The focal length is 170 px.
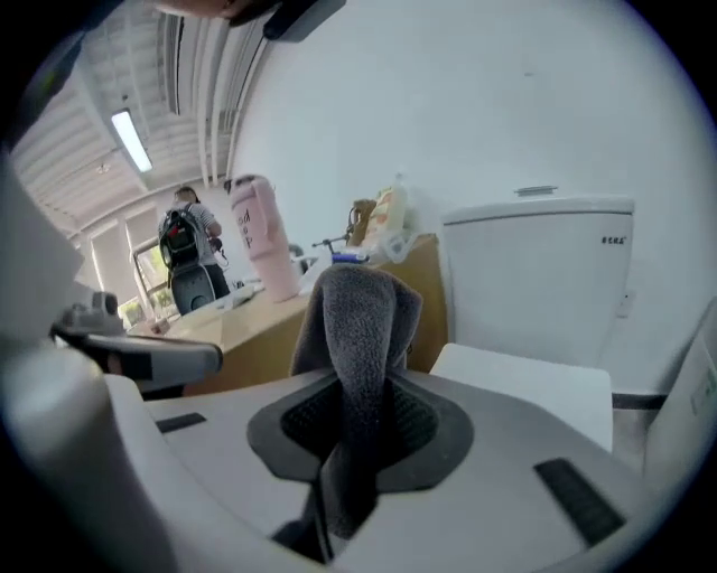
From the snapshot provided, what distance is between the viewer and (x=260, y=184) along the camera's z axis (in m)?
0.246

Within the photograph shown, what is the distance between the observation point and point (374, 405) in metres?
0.083

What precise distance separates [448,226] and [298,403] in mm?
351

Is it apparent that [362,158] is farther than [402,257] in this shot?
Yes

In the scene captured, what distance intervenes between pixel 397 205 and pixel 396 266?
0.687 feet

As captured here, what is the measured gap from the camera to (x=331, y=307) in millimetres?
100

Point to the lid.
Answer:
[538,382]

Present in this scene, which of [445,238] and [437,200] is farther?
[437,200]

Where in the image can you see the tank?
[538,273]

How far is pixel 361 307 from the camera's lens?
100 millimetres

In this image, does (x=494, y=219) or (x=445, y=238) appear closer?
(x=494, y=219)

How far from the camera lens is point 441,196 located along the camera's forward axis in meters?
0.460

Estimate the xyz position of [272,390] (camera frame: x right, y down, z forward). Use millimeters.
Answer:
(-40, 48, 66)

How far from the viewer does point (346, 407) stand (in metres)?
0.084

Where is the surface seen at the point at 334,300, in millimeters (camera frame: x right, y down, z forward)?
(-16, 9, 101)

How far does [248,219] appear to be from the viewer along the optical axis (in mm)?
272

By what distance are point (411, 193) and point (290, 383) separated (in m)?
0.617

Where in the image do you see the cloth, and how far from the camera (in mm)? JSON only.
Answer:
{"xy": [361, 318], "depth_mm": 97}

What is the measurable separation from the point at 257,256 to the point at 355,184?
0.573 m

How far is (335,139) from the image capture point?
65.6cm
